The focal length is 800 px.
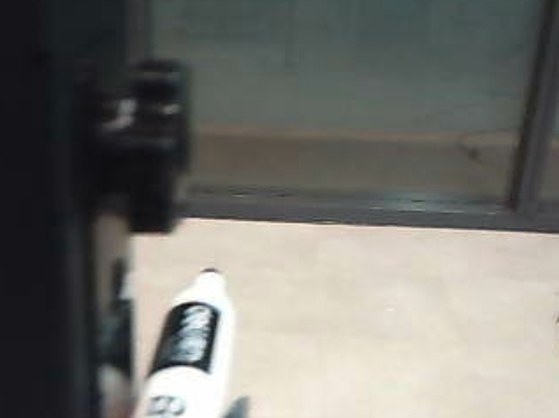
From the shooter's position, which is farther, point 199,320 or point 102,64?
point 199,320

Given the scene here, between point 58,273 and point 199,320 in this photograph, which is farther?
point 199,320

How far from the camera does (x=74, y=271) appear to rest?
101 millimetres

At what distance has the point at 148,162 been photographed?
0.102 m

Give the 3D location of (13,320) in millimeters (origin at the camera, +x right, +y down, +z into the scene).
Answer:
(-34, 14, 100)

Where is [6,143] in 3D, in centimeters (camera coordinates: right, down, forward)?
(-3.1, -0.8, 9.1)

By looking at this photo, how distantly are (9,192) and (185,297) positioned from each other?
0.085m

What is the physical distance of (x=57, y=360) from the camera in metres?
0.104

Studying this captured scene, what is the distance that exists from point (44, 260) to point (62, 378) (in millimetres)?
18

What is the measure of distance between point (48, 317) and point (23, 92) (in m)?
0.029

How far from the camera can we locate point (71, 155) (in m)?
0.094

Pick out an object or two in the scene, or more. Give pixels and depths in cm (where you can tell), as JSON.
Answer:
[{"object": "black bracket", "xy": [145, 143], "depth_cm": 10.1}, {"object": "glass wall", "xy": [406, 20]}]

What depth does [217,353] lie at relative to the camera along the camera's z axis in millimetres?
154

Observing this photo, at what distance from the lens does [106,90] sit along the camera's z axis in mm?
103

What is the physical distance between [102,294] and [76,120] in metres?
0.028

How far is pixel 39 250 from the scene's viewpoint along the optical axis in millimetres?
97

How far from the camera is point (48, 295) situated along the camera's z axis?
0.100 meters

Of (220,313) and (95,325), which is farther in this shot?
(220,313)
